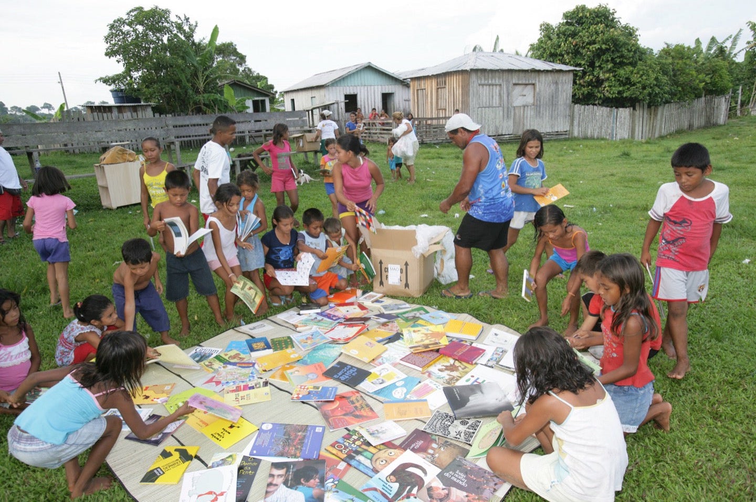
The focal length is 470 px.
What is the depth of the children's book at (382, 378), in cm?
336.7
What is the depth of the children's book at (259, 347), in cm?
389.8
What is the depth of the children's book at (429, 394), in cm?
315.6
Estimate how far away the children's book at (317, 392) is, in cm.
316.4
